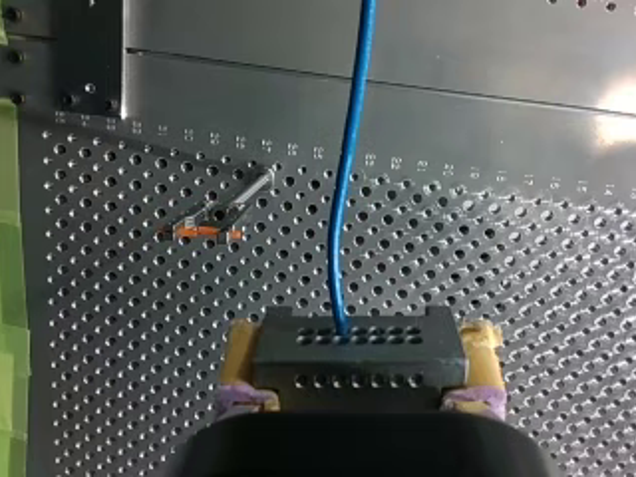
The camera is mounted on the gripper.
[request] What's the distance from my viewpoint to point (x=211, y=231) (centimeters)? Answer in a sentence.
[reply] The z-distance from the camera to point (x=211, y=231) is 31 centimeters.
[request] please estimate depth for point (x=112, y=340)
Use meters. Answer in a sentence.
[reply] From where the picture was taken, point (x=112, y=340) is about 0.53 meters away.
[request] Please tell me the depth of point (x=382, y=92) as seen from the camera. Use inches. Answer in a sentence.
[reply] From where the picture was taken, point (x=382, y=92) is about 17 inches away.
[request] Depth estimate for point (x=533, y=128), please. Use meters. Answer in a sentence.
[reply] In camera coordinates, point (x=533, y=128) has a depth of 0.43 meters.
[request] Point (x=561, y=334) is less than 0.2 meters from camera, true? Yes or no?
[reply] No.
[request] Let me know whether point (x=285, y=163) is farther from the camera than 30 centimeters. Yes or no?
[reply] Yes.
